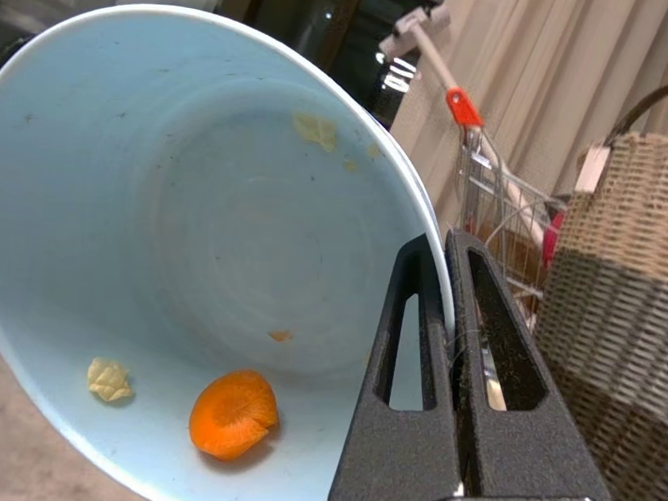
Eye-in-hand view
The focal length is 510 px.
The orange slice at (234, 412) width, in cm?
2.6 cm

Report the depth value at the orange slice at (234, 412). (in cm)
14.9 cm

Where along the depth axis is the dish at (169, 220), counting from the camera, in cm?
16.2 cm

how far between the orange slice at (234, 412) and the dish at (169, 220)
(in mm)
64 mm

